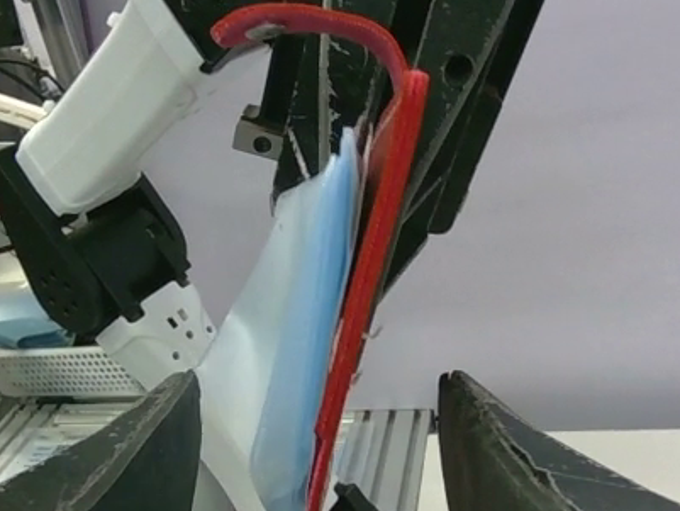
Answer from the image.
**which of pixel (653, 471) and pixel (80, 381) does the camera see from farther away**
Pixel (80, 381).

**Under 13 inches from the camera, pixel (317, 77)? (yes/no)**
Yes.

**At what distance from the camera does pixel (107, 21) appear?**
28.2 inches.

**Depth estimate for pixel (151, 204), please.**
18.7 inches.

**What's the range from the camera to pixel (445, 29)?**
7.6 inches.

**Can you tell how far pixel (80, 243) is from the camera?**
17.8 inches.

